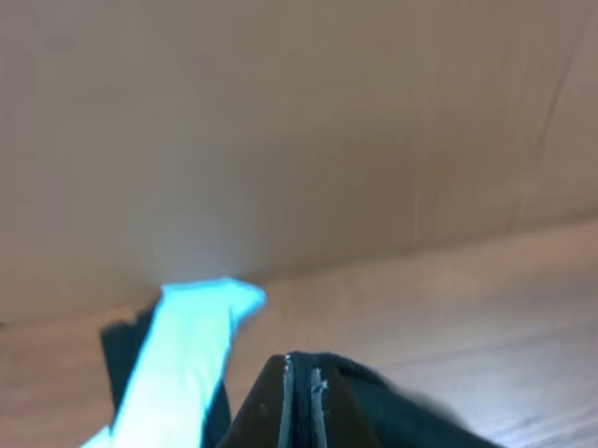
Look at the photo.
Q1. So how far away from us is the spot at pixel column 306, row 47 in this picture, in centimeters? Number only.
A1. 37.1

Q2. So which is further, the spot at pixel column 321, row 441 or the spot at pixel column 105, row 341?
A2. spot at pixel column 105, row 341

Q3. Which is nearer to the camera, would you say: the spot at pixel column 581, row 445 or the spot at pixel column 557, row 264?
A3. spot at pixel column 581, row 445

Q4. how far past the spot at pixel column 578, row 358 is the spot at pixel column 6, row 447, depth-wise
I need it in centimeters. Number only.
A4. 8.7

